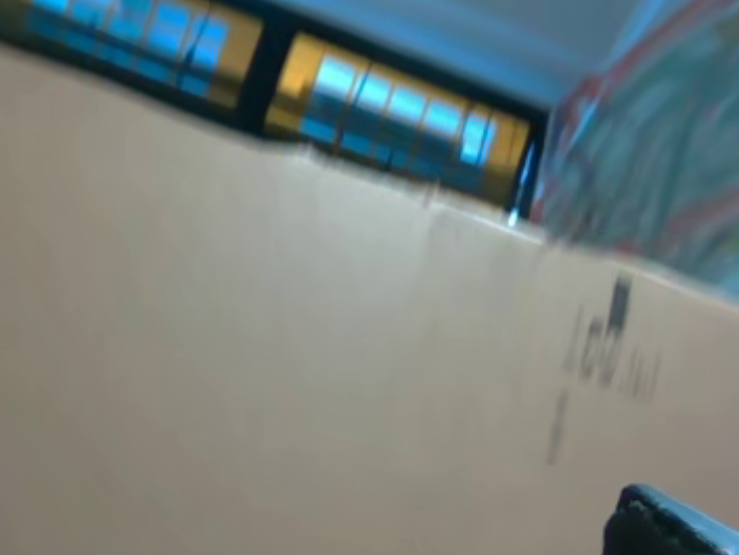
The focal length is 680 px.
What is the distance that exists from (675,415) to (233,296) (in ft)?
1.644

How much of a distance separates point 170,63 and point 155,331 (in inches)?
78.32

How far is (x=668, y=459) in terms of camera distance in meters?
0.779

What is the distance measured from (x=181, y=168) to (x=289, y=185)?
11.7 centimetres

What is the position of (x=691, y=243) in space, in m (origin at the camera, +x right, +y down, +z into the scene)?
(0.766, -0.081, 1.743)

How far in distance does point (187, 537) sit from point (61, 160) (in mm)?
396

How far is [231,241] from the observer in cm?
69.6

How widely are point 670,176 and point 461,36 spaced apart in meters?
0.966

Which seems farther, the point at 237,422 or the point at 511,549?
the point at 511,549

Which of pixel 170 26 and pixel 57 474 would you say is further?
pixel 170 26

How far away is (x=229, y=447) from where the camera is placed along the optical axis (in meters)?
0.653

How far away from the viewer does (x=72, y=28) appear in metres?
2.298

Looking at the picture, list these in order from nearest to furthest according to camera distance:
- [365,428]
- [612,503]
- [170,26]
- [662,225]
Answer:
[365,428]
[612,503]
[662,225]
[170,26]

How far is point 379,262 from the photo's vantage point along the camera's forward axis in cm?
73.7

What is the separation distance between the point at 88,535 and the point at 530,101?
245.8cm

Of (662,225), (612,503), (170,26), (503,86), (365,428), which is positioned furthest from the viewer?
(503,86)

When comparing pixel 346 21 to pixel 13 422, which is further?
pixel 346 21

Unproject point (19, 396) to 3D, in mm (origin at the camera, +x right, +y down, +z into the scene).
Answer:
(-331, 113, 606)

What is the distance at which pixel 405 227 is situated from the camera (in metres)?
0.754

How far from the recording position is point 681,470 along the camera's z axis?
0.780 m

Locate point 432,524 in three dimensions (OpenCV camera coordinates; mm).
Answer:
(60, 246, 692)

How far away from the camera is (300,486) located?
0.664m

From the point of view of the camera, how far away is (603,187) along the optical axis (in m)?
2.200
